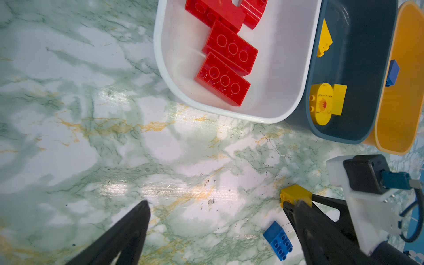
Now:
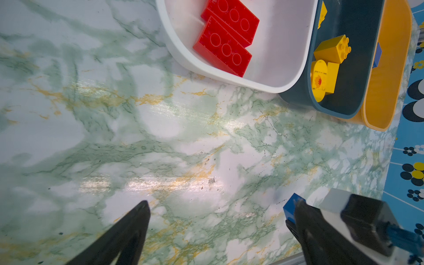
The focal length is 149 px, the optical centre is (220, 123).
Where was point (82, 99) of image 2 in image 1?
[96, 128]
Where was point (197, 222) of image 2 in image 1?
[196, 242]
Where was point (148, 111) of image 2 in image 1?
[152, 136]
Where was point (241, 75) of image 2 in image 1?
[239, 103]
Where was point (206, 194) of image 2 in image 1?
[205, 214]
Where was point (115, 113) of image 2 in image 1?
[124, 139]
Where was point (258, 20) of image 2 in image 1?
[256, 50]
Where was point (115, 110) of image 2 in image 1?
[123, 137]
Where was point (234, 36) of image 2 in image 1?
[233, 68]
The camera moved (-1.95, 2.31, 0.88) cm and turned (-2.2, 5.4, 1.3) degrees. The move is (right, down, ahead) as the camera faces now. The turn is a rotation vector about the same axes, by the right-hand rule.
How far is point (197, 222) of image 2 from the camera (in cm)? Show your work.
Same point in image 1: (196, 242)
Lens distortion: small, but non-square pixels can throw off triangulation
Estimated depth ≈ 20.7 cm
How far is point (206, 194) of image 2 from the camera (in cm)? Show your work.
Same point in image 1: (205, 214)
Lens distortion: small, but non-square pixels can throw off triangulation
Estimated depth ≈ 20.8 cm
